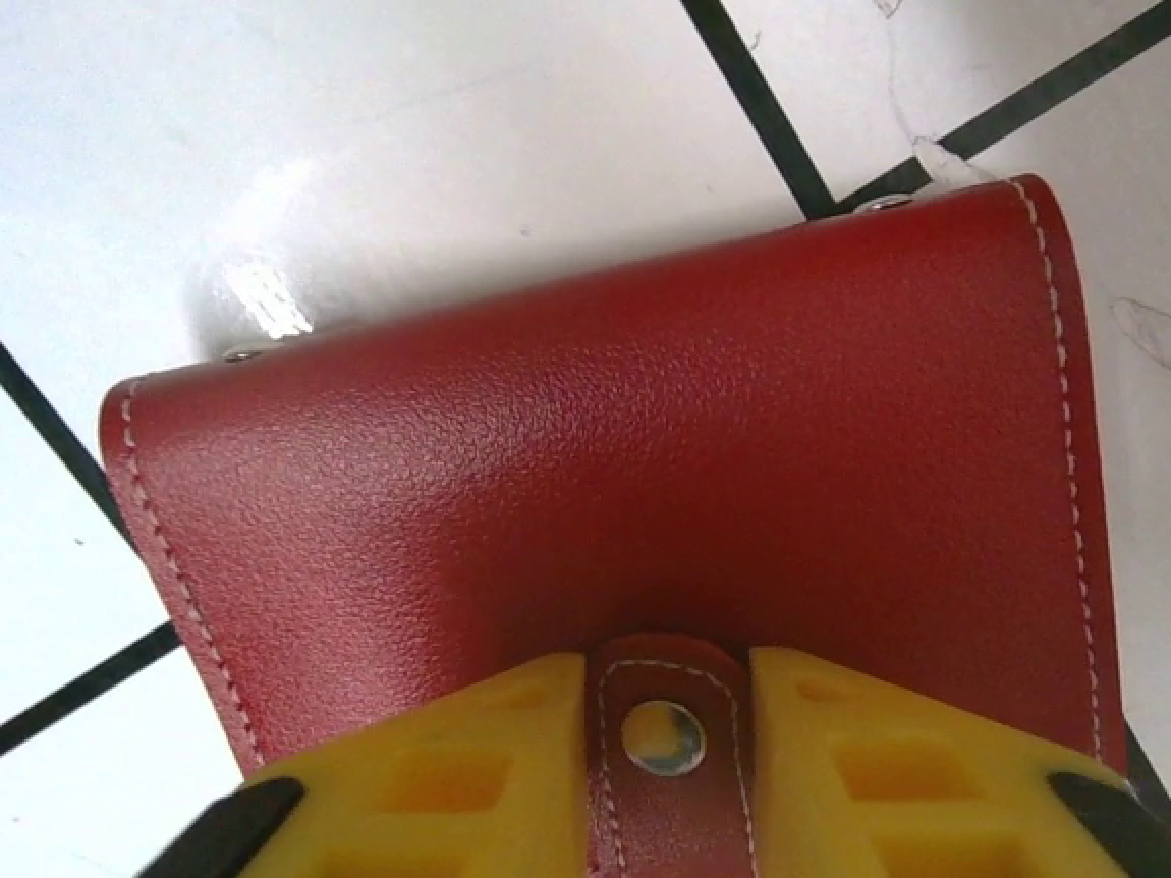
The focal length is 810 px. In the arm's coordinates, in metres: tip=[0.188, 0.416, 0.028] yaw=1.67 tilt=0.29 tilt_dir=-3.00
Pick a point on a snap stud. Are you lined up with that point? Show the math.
Snap stud: at (666, 736)
Spot straight below the gripper: (668, 694)
Offset right in the image: about 0.000 m
Offset up in the image: about 0.000 m
Image right, in the arm's axes = (cos(yaw), sin(yaw)) = (cos(1.67), sin(1.67)) = (-0.099, 0.995)
Image up, in the arm's axes = (-sin(yaw), cos(yaw)) = (-0.995, -0.099)
Move = offset right * image right + offset up * image up = 0.000 * (-0.099, 0.995) + 0.000 * (-0.995, -0.099) = (0.000, 0.000) m
Goal = tip + move = (0.188, 0.416) + (0.000, 0.000) = (0.188, 0.416) m
Length of the move = sqrt(0.000^2 + 0.000^2) = 0.000 m
Lined up (within 0.02 m)? 0.000 < 0.02, so yes
